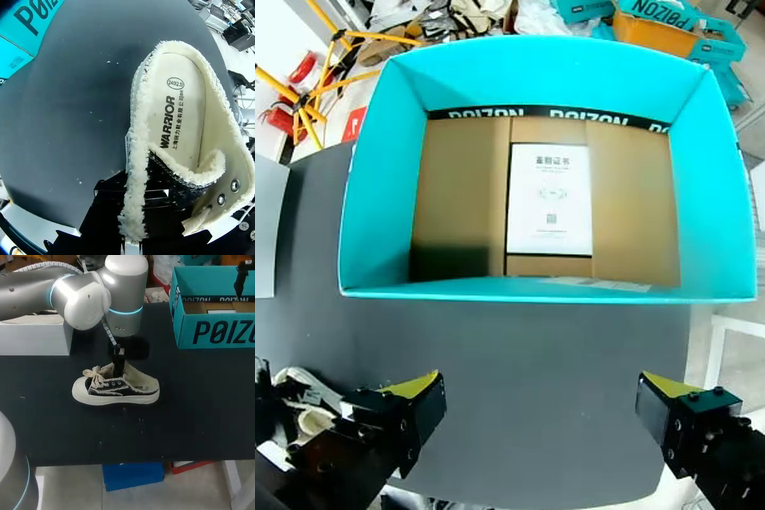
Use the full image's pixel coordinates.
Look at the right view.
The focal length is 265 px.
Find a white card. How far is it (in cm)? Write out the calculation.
Pixel: (549, 199)
Opposite edges: (508, 199), (590, 199)
Size in the image = 590 - 508 = 82 px
True size ~ 11.3 cm
Distance = focal length * true size / size in the image = 265 * 11.3 / 82 = 36.5 cm
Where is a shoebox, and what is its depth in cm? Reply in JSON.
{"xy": [549, 166], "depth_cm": 34.7}
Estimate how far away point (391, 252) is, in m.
0.29
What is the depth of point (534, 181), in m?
0.35
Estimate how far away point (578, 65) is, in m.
0.23
